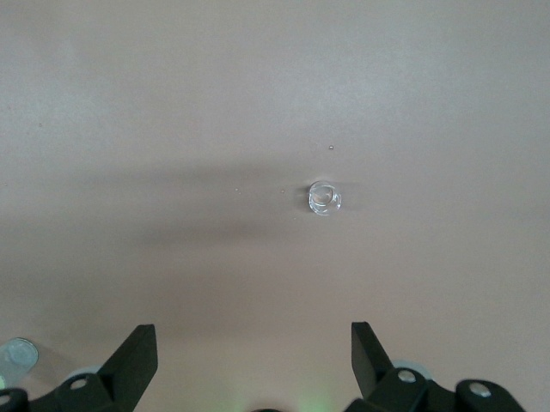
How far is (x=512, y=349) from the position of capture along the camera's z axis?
2.169ft

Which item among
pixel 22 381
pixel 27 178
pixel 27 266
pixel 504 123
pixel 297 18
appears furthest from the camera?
pixel 22 381

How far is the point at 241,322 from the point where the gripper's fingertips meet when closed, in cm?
52.8

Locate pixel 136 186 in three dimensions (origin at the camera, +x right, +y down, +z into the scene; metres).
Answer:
(-0.254, -0.037, 0.598)

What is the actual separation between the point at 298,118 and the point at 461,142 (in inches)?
11.15

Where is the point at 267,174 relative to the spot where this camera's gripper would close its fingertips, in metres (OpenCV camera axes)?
(-0.005, -0.118, 0.424)

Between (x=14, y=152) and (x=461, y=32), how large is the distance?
79.1 centimetres

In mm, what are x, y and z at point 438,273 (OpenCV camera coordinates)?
(306, 125, 626)

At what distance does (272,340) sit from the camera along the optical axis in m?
0.67

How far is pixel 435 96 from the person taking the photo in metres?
0.55

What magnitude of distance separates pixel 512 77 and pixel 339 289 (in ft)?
1.54

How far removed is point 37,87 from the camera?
1.839 ft

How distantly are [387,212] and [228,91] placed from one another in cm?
34.9

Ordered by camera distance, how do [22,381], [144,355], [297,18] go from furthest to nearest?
1. [22,381]
2. [297,18]
3. [144,355]

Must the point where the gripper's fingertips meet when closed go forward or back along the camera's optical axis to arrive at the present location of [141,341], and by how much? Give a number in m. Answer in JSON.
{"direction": "back", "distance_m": 0.023}

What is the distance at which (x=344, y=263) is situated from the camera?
2.051ft

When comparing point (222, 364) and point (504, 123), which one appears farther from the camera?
point (222, 364)

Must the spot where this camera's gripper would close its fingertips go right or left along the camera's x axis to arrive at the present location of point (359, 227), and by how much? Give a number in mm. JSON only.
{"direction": "right", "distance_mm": 162}

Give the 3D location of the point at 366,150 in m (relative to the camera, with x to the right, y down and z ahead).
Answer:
(0.155, -0.098, 0.575)

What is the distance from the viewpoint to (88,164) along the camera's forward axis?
59.0cm

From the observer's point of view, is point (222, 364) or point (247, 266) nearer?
point (247, 266)

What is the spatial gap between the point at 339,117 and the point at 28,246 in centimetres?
63.0

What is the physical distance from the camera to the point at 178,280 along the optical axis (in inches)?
25.22

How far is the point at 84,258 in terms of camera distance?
63.5 centimetres

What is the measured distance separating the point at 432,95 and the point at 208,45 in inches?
14.94

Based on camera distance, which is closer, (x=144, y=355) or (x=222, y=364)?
(x=144, y=355)

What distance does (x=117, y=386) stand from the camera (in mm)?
115
